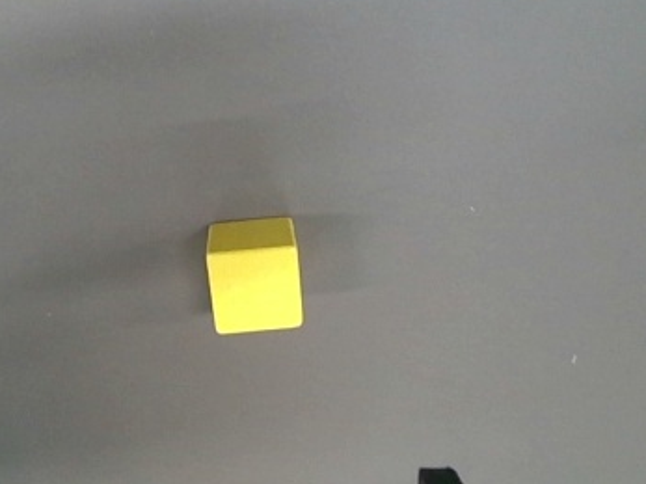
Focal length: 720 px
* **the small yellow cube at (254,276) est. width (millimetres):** 51
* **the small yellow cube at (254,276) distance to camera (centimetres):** 39
